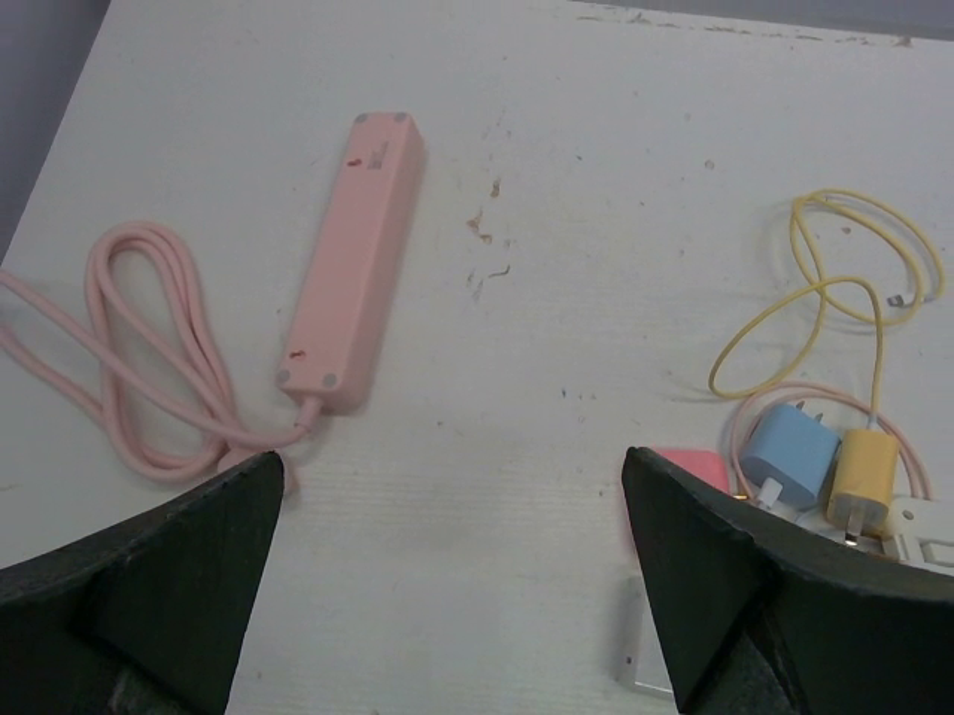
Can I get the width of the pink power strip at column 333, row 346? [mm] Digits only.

49

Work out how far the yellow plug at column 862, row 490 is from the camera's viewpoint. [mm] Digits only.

303

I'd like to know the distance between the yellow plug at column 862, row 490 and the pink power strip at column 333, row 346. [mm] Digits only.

293

